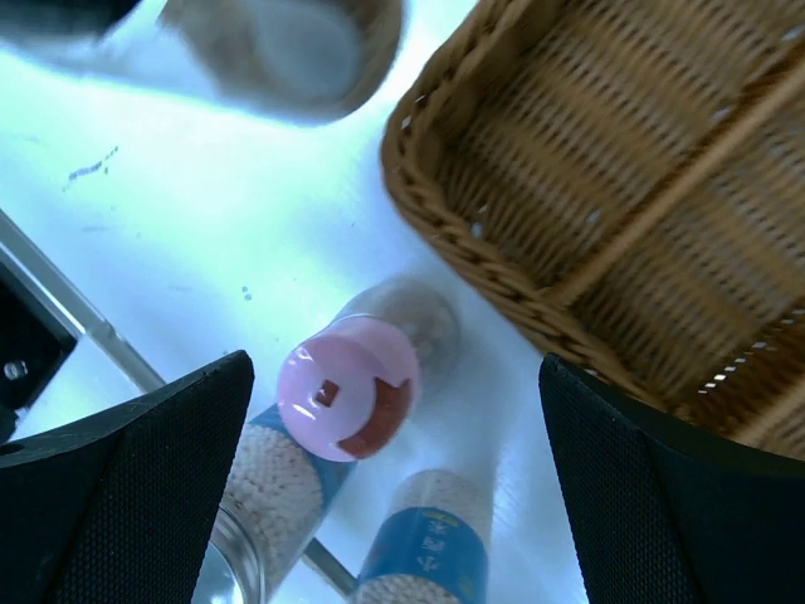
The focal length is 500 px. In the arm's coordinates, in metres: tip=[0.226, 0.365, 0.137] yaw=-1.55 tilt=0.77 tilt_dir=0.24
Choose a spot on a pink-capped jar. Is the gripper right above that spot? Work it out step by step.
Pink-capped jar: at (354, 380)
Spot straight below the gripper: (450, 308)
Offset right in the image ~ -0.018 m
Offset up in the image ~ -0.012 m
Image right, in the arm's axes = (cos(yaw), sin(yaw)) = (cos(-1.55), sin(-1.55)) = (0.021, -1.000)
Image up, in the arm's axes = (-sin(yaw), cos(yaw)) = (1.000, 0.021)
Move = offset right * image right + offset up * image up = -0.018 * (0.021, -1.000) + (-0.012) * (1.000, 0.021) = (-0.012, 0.018) m
Goal = tip + move = (0.226, 0.365) + (-0.012, 0.018) = (0.214, 0.383) m
Length of the move = sqrt((-0.012)**2 + 0.018**2) = 0.022 m
Lined up (within 0.02 m)? 0.022 >= 0.02, so no
